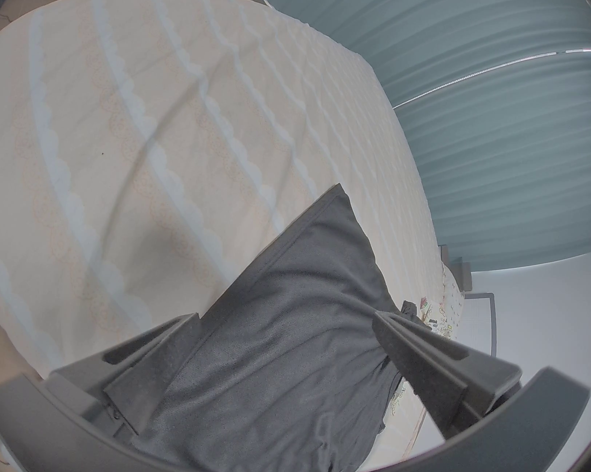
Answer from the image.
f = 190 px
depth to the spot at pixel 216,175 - 15.5 cm.
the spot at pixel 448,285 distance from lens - 118.8 cm.
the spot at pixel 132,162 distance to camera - 10.4 cm.
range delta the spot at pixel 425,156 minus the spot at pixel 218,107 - 105.6 cm.
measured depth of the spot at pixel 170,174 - 12.6 cm.
